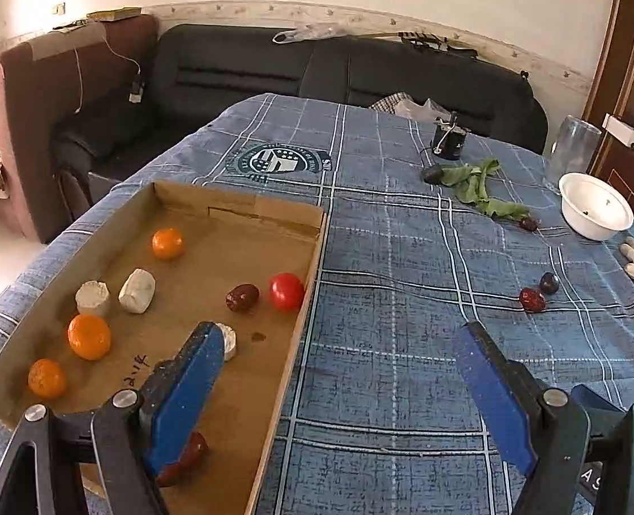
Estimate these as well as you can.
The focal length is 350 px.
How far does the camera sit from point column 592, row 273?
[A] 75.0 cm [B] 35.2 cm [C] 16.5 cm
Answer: [B]
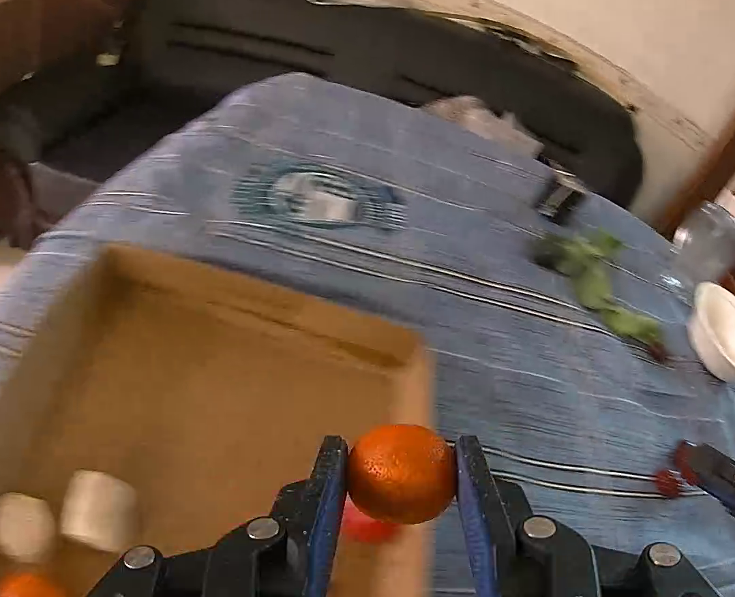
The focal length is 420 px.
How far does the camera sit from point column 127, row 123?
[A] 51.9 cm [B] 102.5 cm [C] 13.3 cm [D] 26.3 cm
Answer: [B]
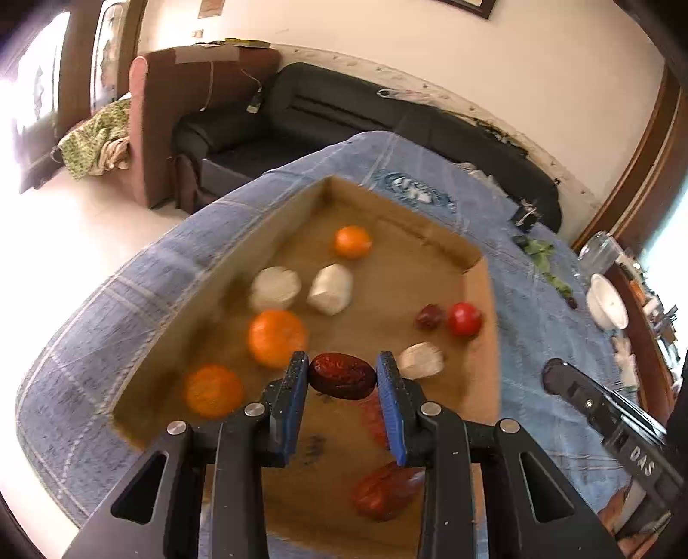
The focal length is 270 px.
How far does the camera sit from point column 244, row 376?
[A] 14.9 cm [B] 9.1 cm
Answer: [A]
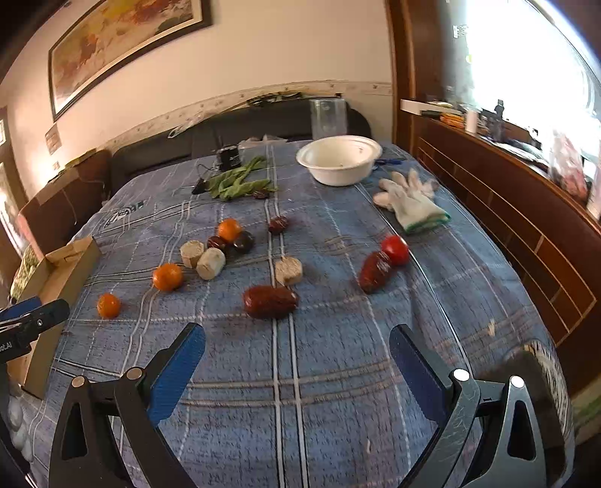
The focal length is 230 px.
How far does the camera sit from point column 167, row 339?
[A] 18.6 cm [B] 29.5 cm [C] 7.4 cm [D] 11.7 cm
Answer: [A]
